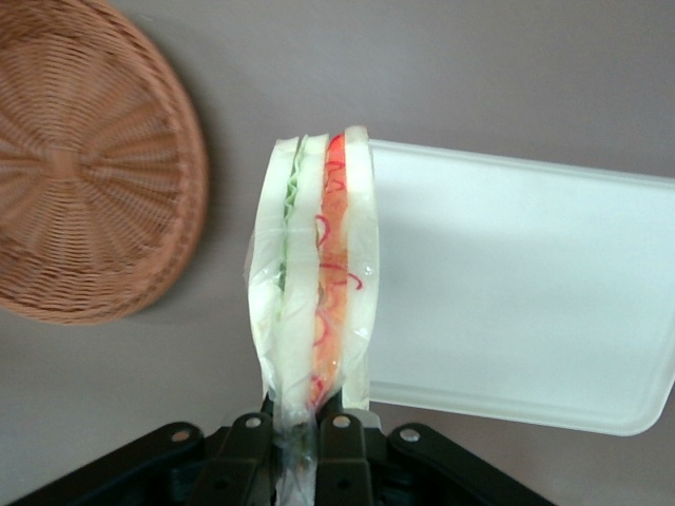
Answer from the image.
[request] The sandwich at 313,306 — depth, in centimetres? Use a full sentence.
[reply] Relative to the camera, the sandwich at 313,306 sits at a depth of 13.9 cm.
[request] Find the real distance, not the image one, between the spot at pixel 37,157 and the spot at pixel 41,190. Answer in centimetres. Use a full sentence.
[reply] A string stretched from the spot at pixel 37,157 to the spot at pixel 41,190 would measure 3.1 cm.
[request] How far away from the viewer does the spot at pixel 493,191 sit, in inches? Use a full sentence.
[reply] The spot at pixel 493,191 lies at roughly 15.0 in from the camera.
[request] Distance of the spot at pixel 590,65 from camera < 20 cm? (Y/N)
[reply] N
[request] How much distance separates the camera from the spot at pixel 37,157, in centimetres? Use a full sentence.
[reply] From the viewpoint of this photo, the spot at pixel 37,157 is 38.3 cm away.
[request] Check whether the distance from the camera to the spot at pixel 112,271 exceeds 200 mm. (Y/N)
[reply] Y
